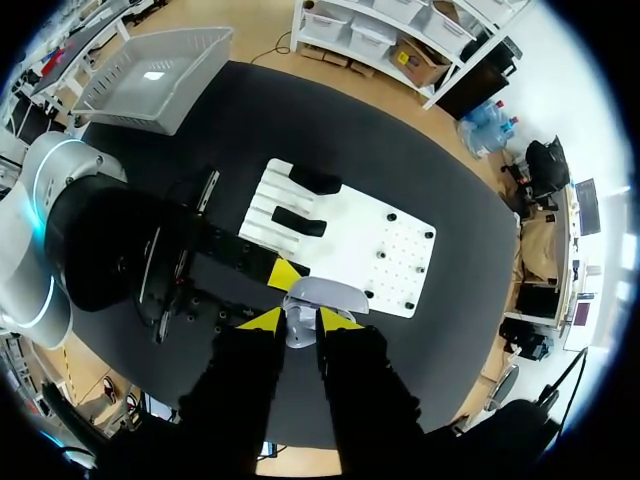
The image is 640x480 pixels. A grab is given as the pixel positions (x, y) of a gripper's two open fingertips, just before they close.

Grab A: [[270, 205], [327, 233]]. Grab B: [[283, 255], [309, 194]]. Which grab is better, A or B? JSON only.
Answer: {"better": "A", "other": "blocked"}

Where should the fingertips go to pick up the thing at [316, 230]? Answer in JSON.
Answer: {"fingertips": [[266, 209], [327, 237]]}

